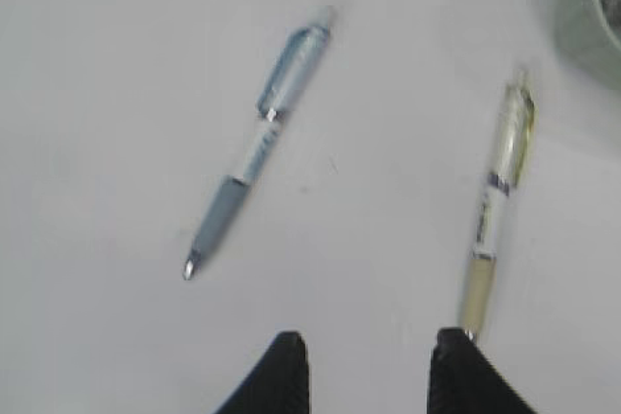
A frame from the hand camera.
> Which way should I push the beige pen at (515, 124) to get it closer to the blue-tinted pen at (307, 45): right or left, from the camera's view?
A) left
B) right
A) left
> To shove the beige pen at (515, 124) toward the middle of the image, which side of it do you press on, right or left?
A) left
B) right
B) right
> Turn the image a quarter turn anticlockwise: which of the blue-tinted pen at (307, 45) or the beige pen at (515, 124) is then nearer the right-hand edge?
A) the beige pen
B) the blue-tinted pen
A) the beige pen
